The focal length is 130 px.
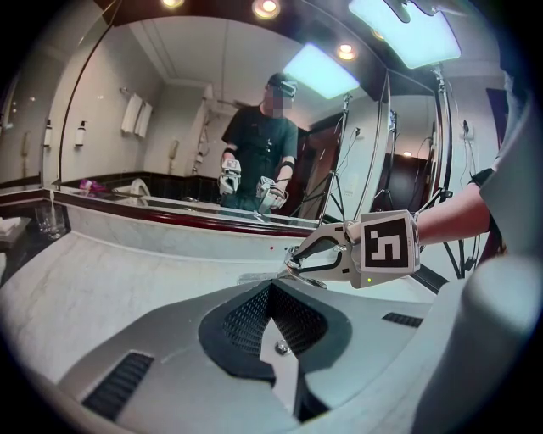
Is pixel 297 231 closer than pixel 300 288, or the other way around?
pixel 300 288

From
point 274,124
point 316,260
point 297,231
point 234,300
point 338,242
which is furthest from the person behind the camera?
point 274,124

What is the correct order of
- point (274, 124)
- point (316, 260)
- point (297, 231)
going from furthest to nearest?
point (274, 124)
point (316, 260)
point (297, 231)

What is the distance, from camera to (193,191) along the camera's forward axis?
1900mm

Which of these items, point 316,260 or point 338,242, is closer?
point 338,242

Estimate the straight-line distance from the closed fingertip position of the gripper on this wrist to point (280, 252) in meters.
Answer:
0.32

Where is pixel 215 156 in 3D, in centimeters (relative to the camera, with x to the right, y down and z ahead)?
(-85.8, -96.4, 187.0)

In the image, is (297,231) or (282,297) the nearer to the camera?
(282,297)

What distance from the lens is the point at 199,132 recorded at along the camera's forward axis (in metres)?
1.59

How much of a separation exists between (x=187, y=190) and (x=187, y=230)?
1.70 metres

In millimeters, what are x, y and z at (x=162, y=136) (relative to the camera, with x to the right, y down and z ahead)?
(-1271, -955, 1108)

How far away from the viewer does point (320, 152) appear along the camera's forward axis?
5.252 ft

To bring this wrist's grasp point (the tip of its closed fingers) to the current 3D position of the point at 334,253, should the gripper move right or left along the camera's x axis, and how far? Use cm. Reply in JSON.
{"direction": "right", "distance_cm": 28.1}

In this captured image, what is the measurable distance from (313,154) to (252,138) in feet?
4.22

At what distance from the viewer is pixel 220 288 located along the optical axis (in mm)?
266

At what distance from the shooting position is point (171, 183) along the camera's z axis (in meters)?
1.39

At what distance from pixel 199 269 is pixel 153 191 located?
166.8cm

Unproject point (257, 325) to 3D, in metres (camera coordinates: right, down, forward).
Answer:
(-0.009, 0.084, 0.080)

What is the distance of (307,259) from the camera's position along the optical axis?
47.3 cm

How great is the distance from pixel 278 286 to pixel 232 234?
0.28 m

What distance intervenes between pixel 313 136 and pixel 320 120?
0.24 m

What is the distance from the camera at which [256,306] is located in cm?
8.2

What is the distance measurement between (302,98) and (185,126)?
5.235ft

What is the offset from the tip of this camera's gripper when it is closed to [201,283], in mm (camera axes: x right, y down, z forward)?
(-169, 108, 153)

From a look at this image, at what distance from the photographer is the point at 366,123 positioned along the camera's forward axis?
763 mm

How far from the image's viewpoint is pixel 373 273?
115mm

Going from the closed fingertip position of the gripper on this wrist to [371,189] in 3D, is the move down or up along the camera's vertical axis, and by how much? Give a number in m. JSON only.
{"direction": "up", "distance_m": 0.245}
